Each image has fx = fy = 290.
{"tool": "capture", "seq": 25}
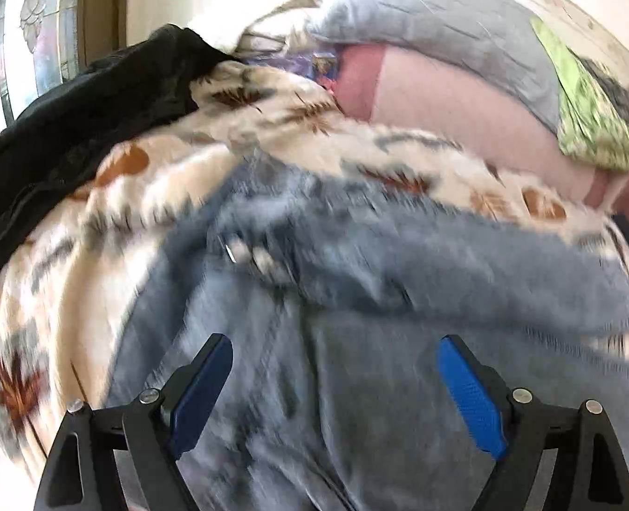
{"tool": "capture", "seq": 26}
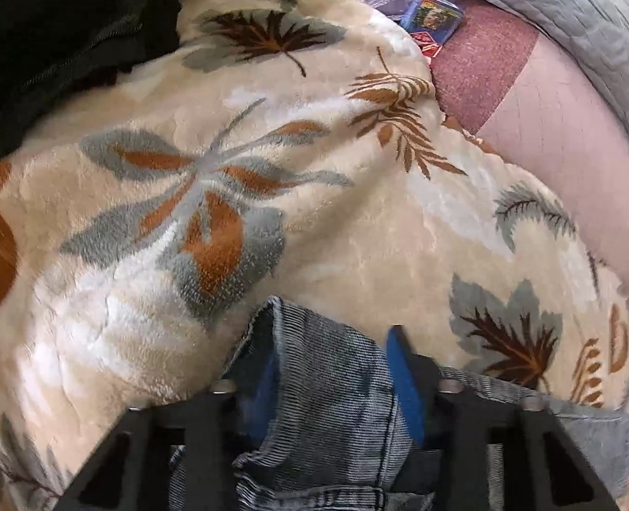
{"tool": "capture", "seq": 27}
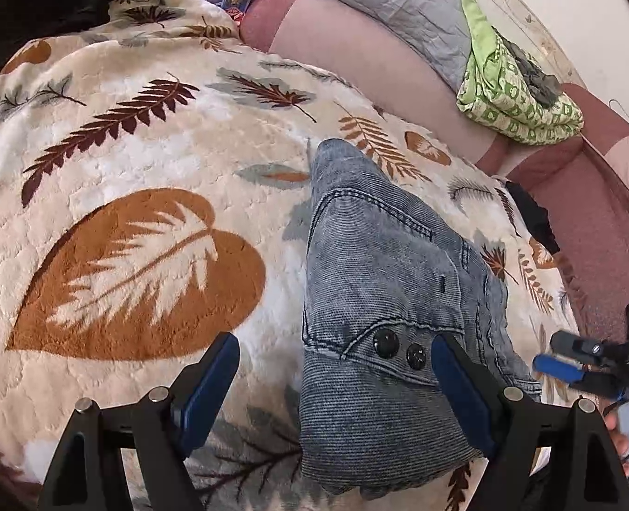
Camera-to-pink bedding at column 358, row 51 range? About 50.4 cm.
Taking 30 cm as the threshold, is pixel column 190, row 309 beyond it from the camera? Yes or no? No.
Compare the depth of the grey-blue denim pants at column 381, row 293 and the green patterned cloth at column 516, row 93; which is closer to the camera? The grey-blue denim pants are in front.
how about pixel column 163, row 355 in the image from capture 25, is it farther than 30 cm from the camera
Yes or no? No.
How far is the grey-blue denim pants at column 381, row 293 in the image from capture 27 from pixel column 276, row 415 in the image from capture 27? Close to 8.2 cm.
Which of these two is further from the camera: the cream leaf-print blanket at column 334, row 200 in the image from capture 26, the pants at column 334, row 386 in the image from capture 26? Farther: the cream leaf-print blanket
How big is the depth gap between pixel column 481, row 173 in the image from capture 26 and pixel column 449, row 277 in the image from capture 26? Around 6.9 cm, I think.
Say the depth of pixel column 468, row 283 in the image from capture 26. About 17.4 cm.
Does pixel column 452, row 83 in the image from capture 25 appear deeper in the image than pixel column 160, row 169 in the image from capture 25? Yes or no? Yes.
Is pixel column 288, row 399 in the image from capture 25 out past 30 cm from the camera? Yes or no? No.
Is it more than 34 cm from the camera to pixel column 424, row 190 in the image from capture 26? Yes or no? No.
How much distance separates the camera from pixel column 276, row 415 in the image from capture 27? It's about 12.6 cm away.
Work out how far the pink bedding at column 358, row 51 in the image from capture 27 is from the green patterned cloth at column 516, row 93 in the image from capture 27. Roughly 36.9 cm in a straight line.
